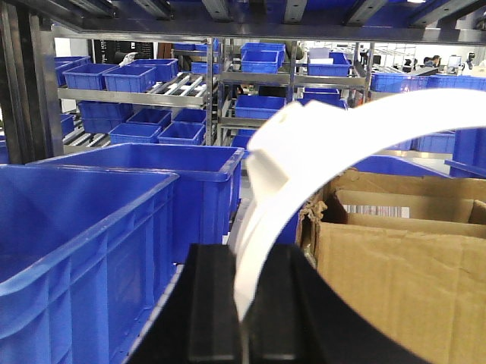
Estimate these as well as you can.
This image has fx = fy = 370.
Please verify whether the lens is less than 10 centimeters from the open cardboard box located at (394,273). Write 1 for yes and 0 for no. 0
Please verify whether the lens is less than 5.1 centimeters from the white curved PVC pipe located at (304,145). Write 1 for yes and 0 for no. 0
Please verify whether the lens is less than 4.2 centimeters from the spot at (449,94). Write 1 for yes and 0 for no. 0
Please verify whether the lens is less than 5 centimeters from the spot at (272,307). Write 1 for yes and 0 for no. 0
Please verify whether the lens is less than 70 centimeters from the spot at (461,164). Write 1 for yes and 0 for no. 0
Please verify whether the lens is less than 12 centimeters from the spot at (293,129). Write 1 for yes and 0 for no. 1
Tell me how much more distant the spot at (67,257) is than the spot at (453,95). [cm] approximately 19.4 centimeters
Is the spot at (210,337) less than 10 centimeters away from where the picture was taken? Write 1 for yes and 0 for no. 1
